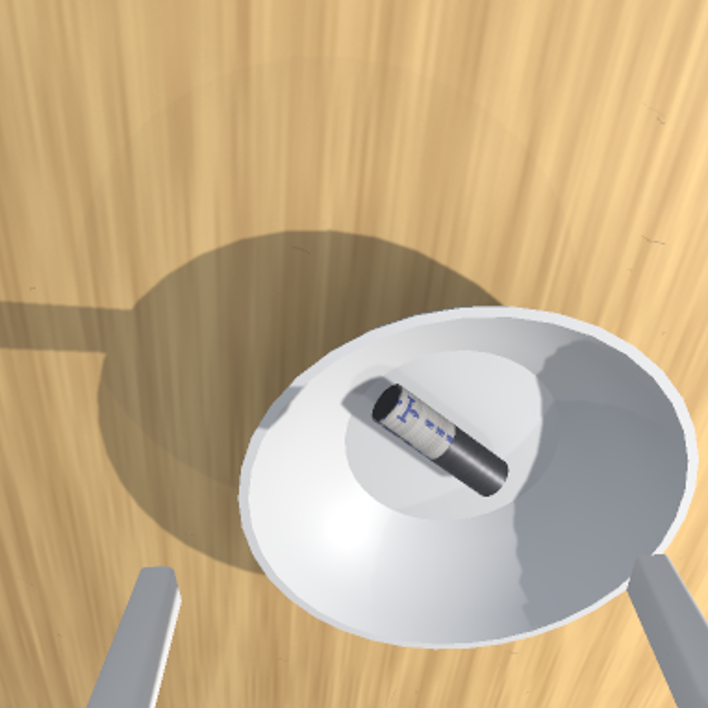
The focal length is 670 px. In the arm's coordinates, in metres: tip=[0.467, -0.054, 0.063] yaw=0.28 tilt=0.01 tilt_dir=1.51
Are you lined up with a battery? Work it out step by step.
Battery: pixel (440, 440)
Going straight down, the gripper lands at: (384, 368)
Gap right in the image ≈ 0.017 m
Gap up in the image ≈ -0.020 m
Image right, in the arm's axes = (cos(yaw), sin(yaw)) = (cos(0.28), sin(0.28)) = (0.961, 0.276)
Image up, in the arm's axes = (-sin(yaw), cos(yaw)) = (-0.276, 0.961)
Move = gap right × image right + gap up × image up = 0.017 × (0.961, 0.276) + (-0.020) × (-0.276, 0.961) = (0.022, -0.015) m
New position = tip + move = (0.467, -0.054) + (0.022, -0.015) = (0.489, -0.069) m
Length of the move = √(0.022² + (-0.015)²) = 0.027 m
Lined up (within 0.02 m)? 0.027 ≥ 0.02, so no
